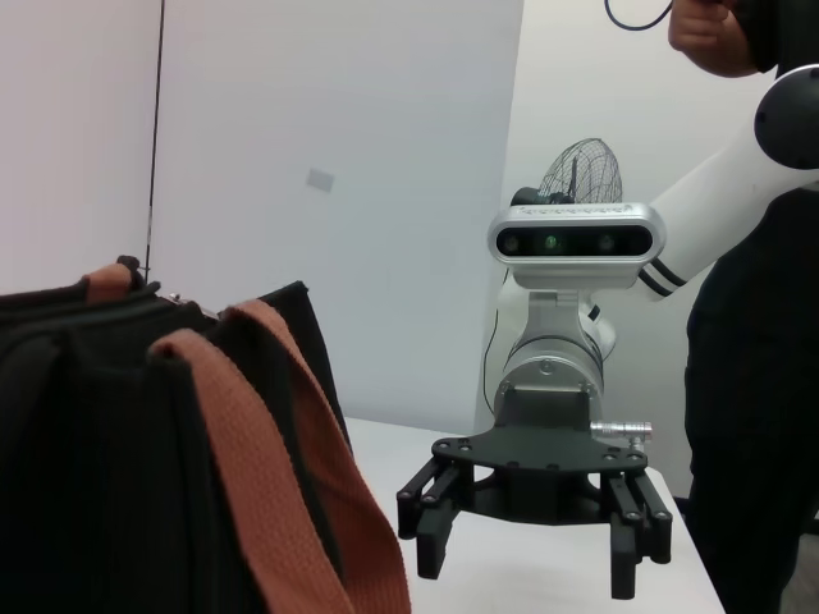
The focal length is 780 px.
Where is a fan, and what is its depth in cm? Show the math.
Location: (579, 173)
Endpoints: (548, 170), (618, 170)
Size in pixels = 618 - 548 = 70 px
Real size: about 20.7 cm
Depth = focal length * real size / size in pixels = 780 * 20.7 / 70 = 230.7 cm
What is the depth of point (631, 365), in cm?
236.2
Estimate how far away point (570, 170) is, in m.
2.354
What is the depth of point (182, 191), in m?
0.904
